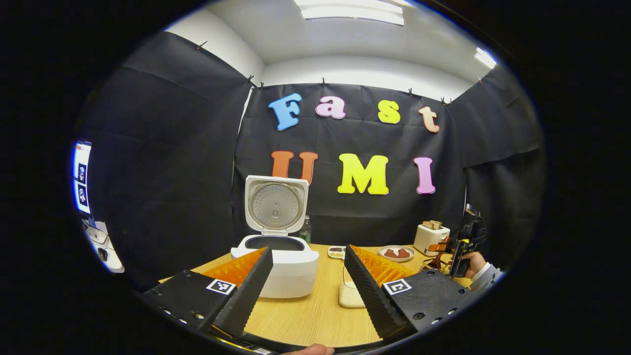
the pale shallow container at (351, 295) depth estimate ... 11.6 inches
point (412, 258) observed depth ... 21.2 inches
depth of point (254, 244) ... 17.7 inches
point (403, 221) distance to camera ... 33.9 inches
